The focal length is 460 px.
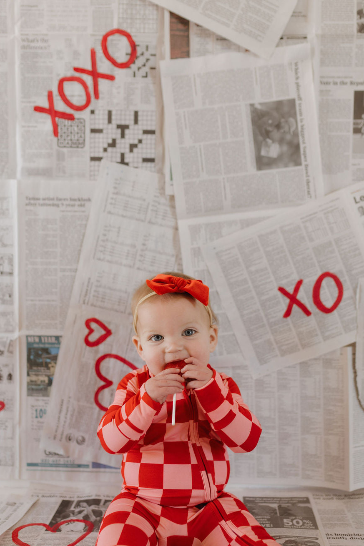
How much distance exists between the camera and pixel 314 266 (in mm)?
1062

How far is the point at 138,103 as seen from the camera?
41.5 inches

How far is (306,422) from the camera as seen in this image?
1.07m

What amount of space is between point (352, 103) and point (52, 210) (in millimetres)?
722

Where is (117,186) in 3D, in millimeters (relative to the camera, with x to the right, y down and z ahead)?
(-149, -199, 1067)

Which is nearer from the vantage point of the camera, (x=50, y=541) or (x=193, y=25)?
(x=50, y=541)

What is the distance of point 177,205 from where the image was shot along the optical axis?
106 centimetres

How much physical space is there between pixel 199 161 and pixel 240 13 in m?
0.32

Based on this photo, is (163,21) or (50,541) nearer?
(50,541)

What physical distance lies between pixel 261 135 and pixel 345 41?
0.27 metres

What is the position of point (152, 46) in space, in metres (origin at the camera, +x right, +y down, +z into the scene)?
(-0.07, -0.50, 1.04)

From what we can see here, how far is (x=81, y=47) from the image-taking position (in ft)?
3.42

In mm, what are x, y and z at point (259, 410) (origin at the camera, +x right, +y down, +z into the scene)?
(181, 322, 1070)

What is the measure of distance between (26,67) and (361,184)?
800mm

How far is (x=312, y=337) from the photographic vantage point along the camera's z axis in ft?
3.48

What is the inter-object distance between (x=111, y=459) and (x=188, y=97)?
0.85m

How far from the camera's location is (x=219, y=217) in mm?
1061

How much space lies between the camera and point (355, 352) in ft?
3.47

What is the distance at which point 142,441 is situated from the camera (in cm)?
86

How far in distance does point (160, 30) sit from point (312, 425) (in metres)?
0.96
